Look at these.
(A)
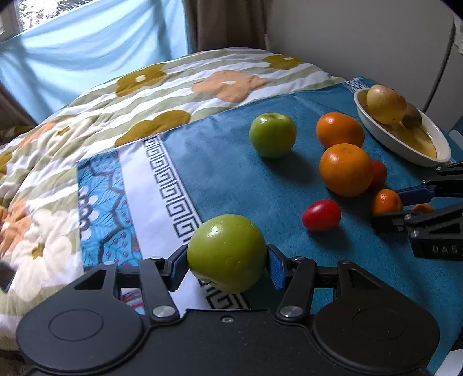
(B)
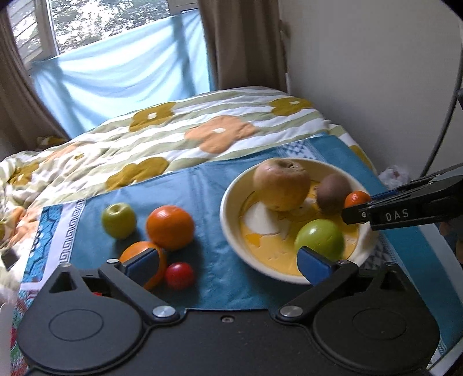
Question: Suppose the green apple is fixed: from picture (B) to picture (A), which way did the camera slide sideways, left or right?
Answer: left

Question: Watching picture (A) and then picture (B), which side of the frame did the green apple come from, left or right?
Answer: right

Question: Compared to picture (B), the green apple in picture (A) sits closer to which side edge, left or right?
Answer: right

